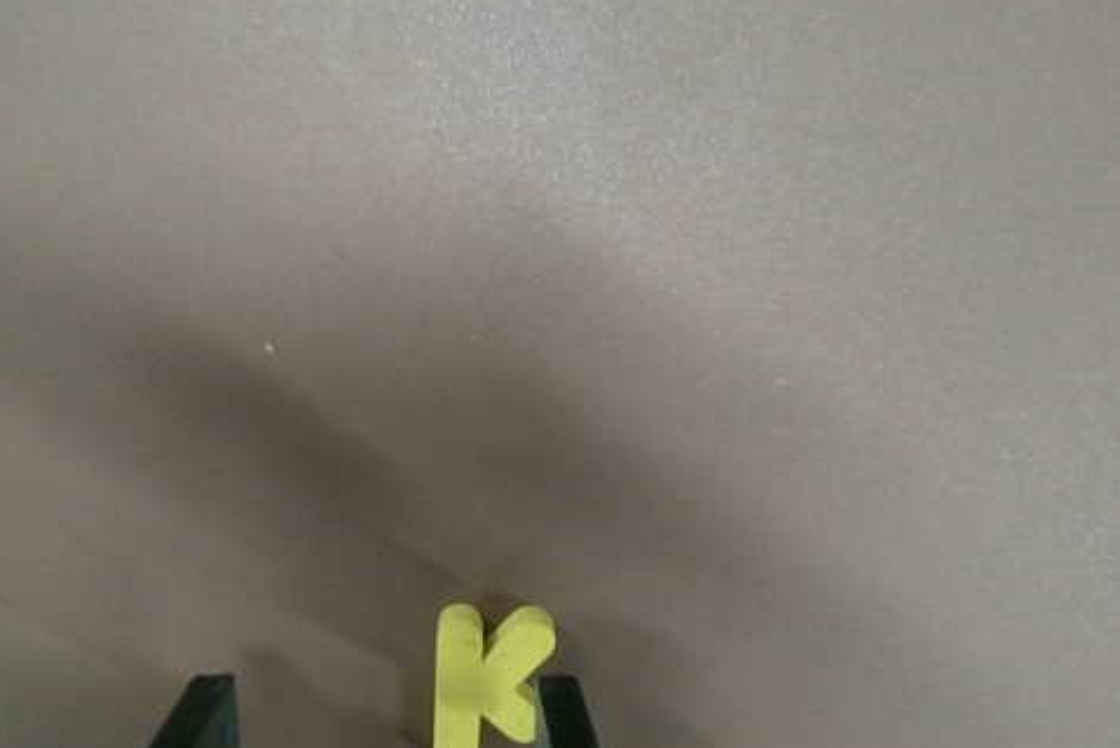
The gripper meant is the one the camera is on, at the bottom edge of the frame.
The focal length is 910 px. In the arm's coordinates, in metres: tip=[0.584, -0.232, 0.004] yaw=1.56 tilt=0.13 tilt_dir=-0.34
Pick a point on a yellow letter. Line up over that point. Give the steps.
Yellow letter: pixel (483, 674)
Going straight down, the gripper lands at: (391, 681)
Gap right in the image ≈ 0.019 m
Gap up in the image ≈ 0.006 m
Image right, in the arm's axes = (cos(yaw), sin(yaw)) = (cos(1.56), sin(1.56)) = (0.011, 1.000)
Image up, in the arm's axes = (-sin(yaw), cos(yaw)) = (-1.000, 0.011)
Move = gap right · image right + gap up · image up = 0.019 · (0.011, 1.000) + 0.006 · (-1.000, 0.011) = (-0.006, 0.019) m
Goal = tip + move = (0.584, -0.232) + (-0.006, 0.019) = (0.578, -0.213) m
Distance to move = √((-0.006)² + 0.019²) = 0.01992 m
Lined up before the move (within 0.02 m)? 0.01992 < 0.02, so yes
